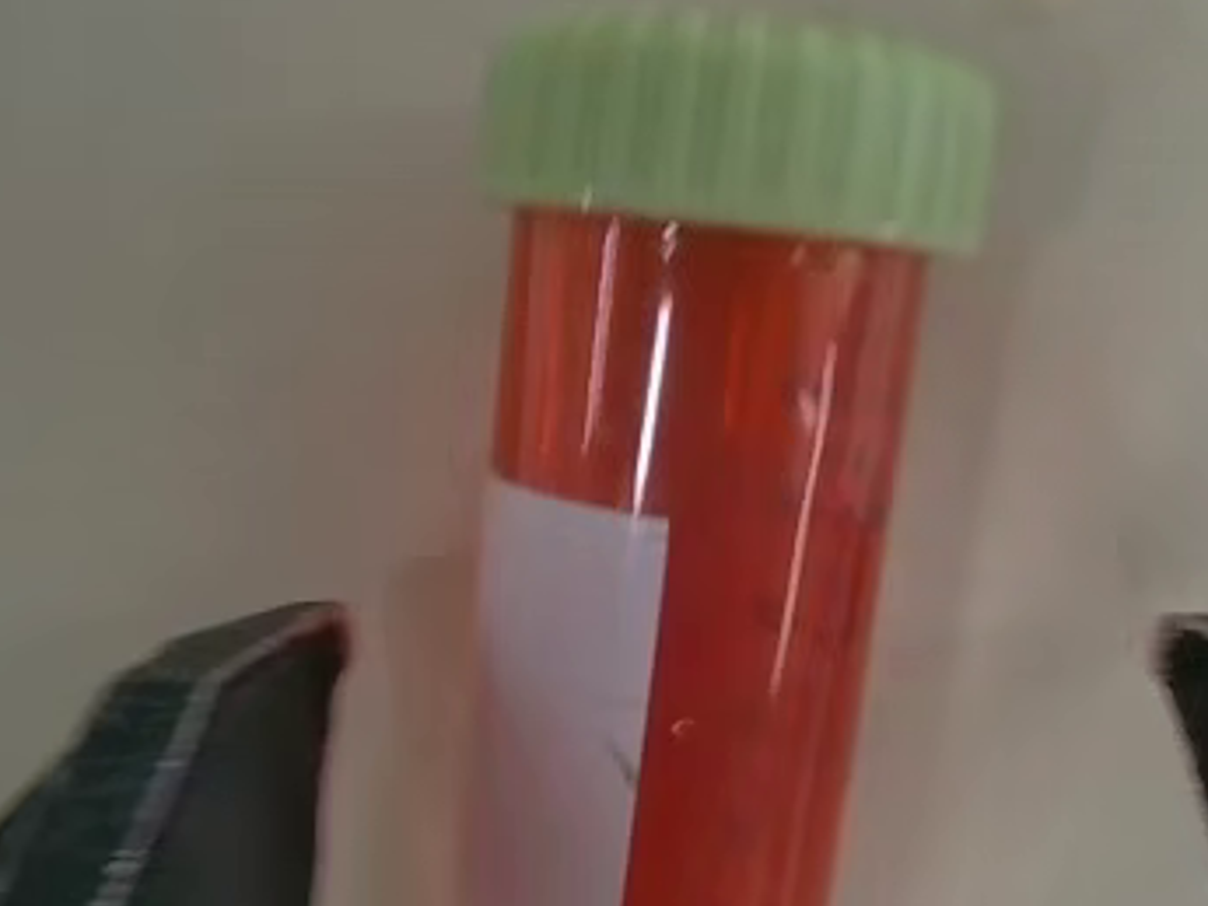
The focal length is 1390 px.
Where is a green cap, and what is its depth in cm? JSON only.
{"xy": [719, 117], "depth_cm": 8.7}
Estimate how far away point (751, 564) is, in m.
0.09
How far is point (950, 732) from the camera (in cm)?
11.9
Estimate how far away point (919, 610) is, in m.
0.12
